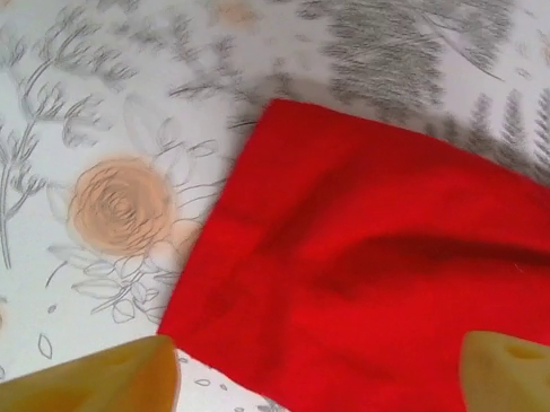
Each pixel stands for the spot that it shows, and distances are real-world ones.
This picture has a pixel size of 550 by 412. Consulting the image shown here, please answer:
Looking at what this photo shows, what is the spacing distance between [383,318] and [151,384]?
110 mm

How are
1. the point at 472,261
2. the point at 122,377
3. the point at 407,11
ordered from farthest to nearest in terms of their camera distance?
the point at 407,11, the point at 472,261, the point at 122,377

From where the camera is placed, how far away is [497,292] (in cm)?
17.0

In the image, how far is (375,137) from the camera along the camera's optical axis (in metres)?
0.18

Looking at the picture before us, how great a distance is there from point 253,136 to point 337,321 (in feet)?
0.27

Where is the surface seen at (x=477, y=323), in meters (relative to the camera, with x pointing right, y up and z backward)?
(0.081, -0.047, -0.170)

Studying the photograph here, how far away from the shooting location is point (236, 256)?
0.18 meters

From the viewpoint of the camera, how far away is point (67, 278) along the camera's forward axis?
17.9 centimetres

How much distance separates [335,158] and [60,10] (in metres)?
0.12

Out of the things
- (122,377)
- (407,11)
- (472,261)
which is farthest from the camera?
(407,11)

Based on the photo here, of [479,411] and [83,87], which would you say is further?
[83,87]

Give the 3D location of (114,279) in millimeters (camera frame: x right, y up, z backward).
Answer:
(-64, -29, -182)

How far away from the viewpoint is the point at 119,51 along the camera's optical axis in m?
0.18

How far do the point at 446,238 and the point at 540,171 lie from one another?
8.0cm

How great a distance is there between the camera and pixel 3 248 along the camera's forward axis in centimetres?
17.5

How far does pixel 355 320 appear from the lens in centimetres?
17.3

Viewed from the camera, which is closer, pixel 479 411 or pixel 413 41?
pixel 479 411

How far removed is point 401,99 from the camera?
0.644 ft

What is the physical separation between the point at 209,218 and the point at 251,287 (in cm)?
3.3

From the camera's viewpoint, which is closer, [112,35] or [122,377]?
[122,377]

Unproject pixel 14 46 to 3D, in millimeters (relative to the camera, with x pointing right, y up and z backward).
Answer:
(-98, 60, -171)

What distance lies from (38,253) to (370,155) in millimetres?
135

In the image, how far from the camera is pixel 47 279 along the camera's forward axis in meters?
0.18
